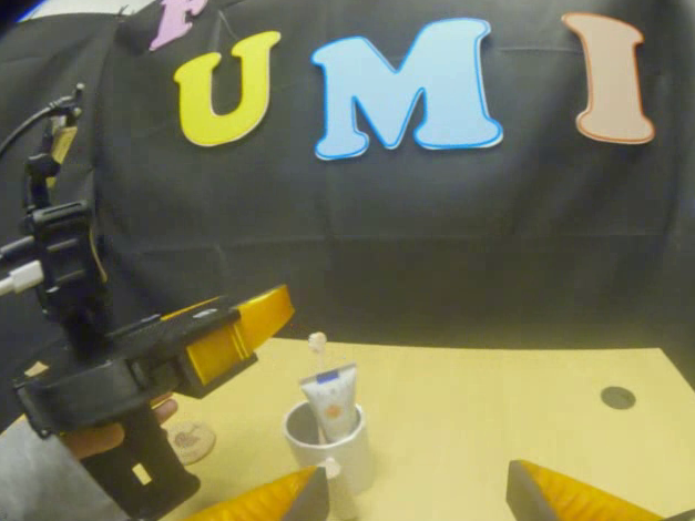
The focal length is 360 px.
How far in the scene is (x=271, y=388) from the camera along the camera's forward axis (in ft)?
1.653

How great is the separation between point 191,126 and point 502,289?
82.9 centimetres

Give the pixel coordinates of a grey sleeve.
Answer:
(27,492)

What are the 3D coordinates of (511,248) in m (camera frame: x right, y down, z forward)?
(0.279, -0.028, 0.565)

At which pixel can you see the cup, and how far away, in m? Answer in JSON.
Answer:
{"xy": [336, 446], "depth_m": 0.260}

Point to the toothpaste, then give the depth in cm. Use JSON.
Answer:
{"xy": [330, 399], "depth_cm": 25.4}

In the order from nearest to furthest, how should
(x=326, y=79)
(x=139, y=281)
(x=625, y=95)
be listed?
(x=625, y=95)
(x=326, y=79)
(x=139, y=281)

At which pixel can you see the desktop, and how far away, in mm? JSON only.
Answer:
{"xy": [480, 419], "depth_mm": 369}

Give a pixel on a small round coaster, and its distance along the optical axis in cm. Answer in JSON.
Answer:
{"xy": [192, 442], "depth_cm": 38.0}

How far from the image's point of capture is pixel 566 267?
20.90 inches

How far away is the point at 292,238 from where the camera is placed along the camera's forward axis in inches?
29.07

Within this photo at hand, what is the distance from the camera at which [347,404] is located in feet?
0.859

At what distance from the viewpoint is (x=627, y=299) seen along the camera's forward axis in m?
0.492

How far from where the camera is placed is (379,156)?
62.2 centimetres

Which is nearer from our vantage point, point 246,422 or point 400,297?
point 246,422

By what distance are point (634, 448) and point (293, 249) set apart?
70.6 centimetres

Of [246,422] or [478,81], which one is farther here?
[478,81]

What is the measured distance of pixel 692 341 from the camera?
1.400 ft

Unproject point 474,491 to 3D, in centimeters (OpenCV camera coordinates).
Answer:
(11.4, 25.2, 25.8)

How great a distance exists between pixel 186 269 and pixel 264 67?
59.1 centimetres

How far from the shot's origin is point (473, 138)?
54.0cm

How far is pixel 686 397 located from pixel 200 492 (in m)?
0.643
